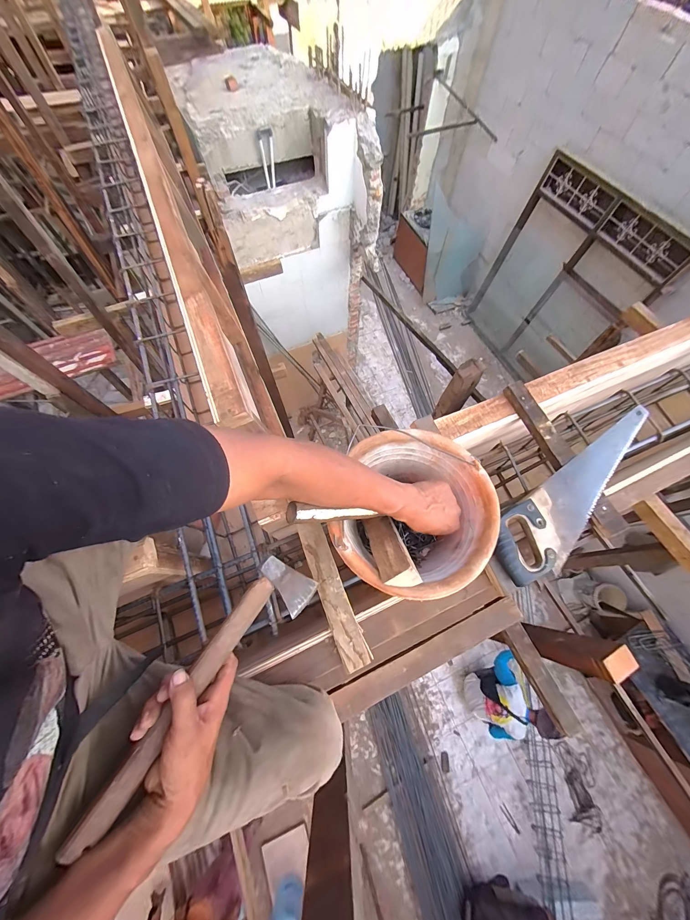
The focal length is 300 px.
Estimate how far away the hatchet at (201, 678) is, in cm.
38.8
